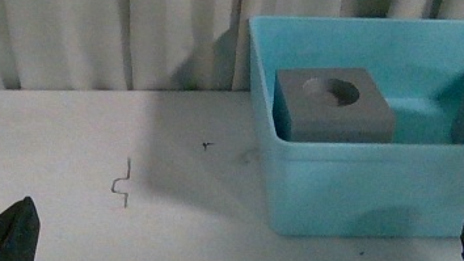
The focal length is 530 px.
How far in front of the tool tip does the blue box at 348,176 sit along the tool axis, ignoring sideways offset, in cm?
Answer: About 23.6 cm
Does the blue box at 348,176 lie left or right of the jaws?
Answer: Right
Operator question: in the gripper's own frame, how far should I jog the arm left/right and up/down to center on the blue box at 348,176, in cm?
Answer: Right 11.0 cm; down 18.2 cm
